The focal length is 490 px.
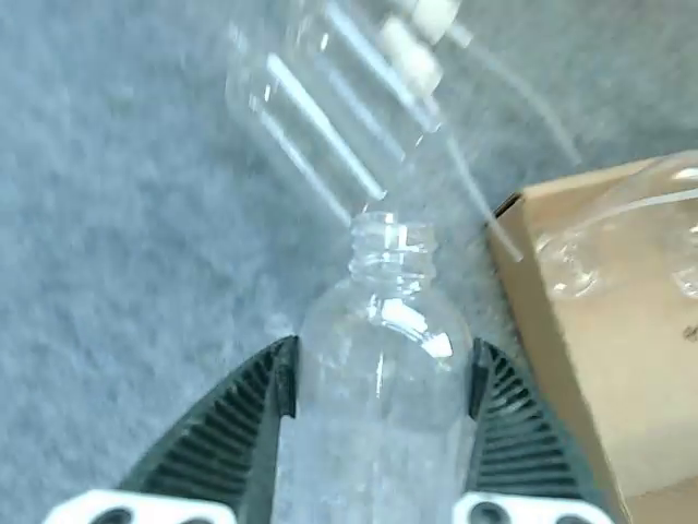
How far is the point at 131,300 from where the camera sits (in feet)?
0.719

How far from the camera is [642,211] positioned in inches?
10.70

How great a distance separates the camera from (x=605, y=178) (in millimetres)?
226

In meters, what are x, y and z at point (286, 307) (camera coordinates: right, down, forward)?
(-0.035, 0.021, 0.229)

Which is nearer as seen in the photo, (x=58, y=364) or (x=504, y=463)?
(x=504, y=463)

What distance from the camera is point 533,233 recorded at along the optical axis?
213 mm

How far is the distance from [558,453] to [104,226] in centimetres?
21.2

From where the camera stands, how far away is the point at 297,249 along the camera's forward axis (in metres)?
0.238

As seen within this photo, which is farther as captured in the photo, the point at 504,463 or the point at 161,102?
the point at 161,102

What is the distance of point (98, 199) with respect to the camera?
0.229m

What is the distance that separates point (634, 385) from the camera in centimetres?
24.3

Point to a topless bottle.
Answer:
(384, 317)

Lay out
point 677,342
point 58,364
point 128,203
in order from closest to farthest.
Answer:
point 58,364
point 128,203
point 677,342

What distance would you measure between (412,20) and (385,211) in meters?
0.120

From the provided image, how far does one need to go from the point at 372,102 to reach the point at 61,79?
0.510 feet

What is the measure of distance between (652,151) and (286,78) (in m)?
0.214

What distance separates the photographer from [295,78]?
0.263 metres

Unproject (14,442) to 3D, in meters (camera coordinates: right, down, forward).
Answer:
(-0.139, 0.072, 0.197)
